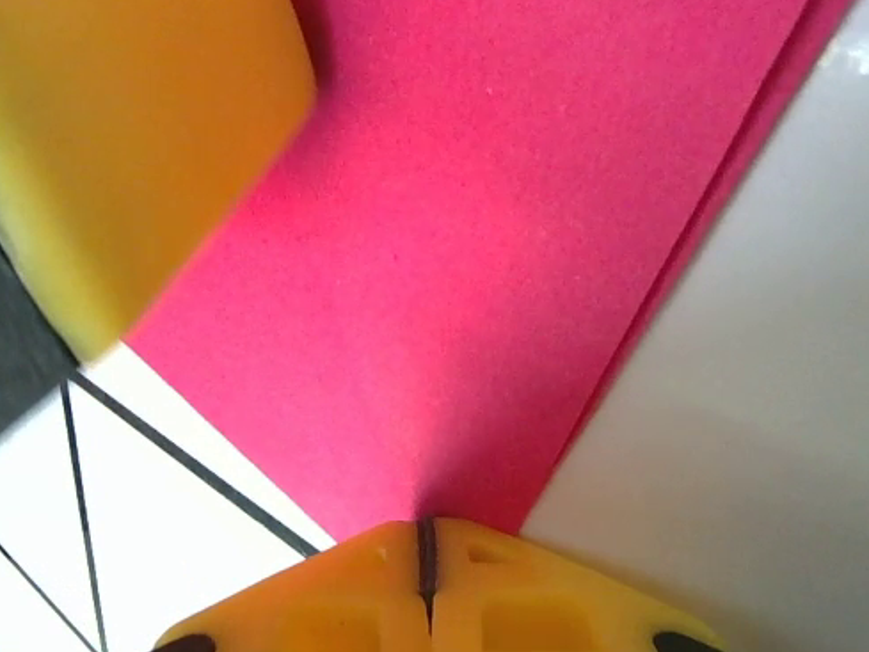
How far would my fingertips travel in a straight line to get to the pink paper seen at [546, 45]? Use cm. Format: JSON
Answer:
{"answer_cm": 7}
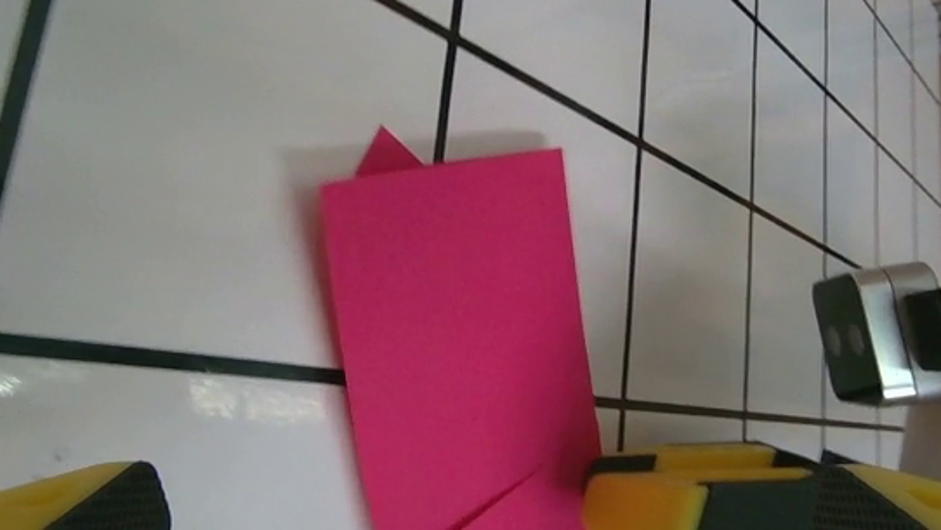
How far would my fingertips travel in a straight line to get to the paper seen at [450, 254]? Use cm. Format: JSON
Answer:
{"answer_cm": 10}
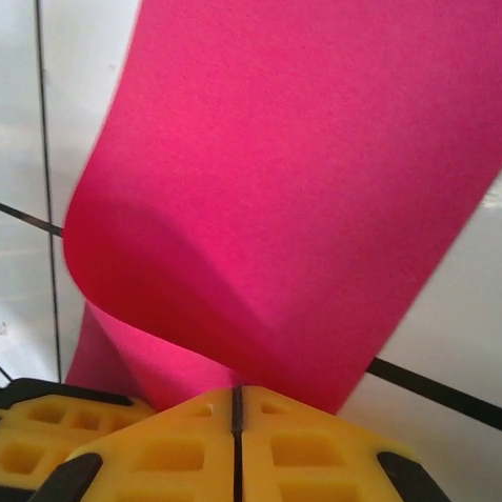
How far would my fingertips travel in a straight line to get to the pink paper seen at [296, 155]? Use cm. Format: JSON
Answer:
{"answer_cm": 6}
